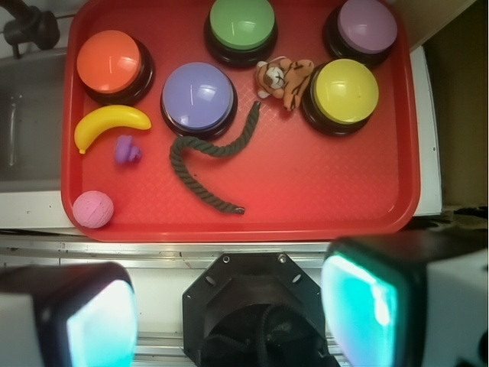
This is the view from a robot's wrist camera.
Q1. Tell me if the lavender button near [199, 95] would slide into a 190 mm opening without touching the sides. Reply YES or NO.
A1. YES.

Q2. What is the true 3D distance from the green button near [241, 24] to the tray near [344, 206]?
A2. 236 mm.

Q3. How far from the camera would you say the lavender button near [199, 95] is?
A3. 259 mm.

